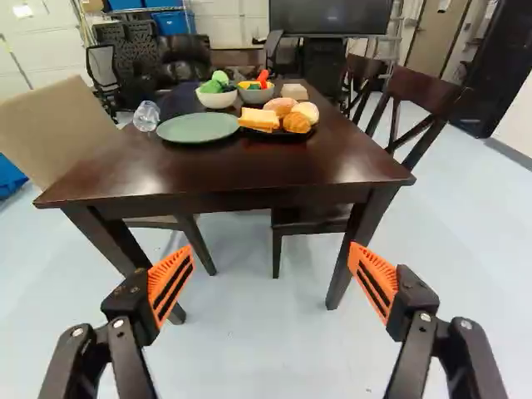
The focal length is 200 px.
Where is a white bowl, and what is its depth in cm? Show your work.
Position in the image: (211, 100)
Opposite edges: (198, 98), (235, 99)
Span in pixels = √((235 − 198)² + (99 − 98)²) = 37 px
Actual span ≈ 14.5 cm
Distance = focal length × actual span ÷ span in pixels = 200 × 14.5 ÷ 37 = 78.4 cm
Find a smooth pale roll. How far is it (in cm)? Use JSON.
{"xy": [307, 108], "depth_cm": 63.6}
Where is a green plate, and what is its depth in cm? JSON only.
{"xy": [202, 126], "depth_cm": 64.2}
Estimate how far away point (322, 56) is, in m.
2.858
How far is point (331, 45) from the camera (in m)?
2.772
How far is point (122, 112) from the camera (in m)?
3.108
